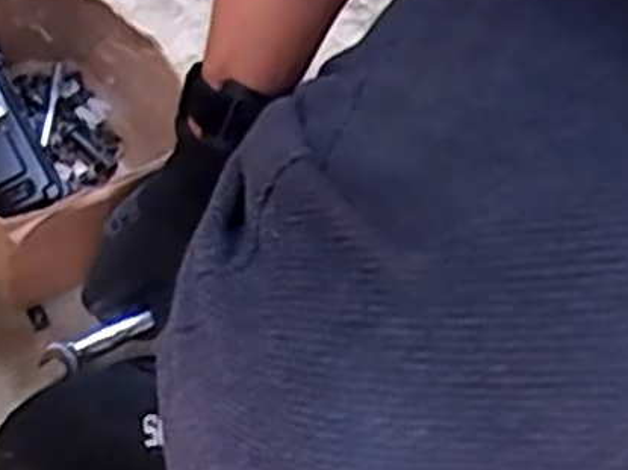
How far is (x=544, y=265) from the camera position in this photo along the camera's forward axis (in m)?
0.15

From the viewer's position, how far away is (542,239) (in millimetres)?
149

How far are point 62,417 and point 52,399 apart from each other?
0.02m

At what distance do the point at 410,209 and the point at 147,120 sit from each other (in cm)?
57.4

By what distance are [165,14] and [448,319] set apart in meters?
0.70

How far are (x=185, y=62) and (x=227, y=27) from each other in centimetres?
30.3

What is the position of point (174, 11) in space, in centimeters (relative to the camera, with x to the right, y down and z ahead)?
(-11.3, -18.3, 80.5)

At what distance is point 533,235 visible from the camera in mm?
149

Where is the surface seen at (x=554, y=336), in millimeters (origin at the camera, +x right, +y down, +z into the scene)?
(31, 14, 145)

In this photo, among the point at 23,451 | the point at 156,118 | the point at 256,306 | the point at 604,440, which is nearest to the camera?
the point at 604,440

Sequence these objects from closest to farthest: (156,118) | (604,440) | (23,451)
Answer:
1. (604,440)
2. (23,451)
3. (156,118)

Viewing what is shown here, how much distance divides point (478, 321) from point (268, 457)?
0.04 meters

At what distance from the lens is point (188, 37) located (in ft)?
2.60

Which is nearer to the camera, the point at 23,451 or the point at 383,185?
the point at 383,185

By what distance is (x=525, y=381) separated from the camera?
0.14 metres

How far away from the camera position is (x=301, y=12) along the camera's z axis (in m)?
0.48

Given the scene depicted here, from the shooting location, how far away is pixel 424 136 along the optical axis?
0.549 feet

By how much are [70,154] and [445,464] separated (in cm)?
59.3

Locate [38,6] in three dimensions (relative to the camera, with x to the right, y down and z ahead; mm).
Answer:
(-196, -164, 688)

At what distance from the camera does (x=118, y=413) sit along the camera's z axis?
0.54 meters

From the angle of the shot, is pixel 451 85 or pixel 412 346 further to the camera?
pixel 451 85

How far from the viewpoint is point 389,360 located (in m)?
0.15
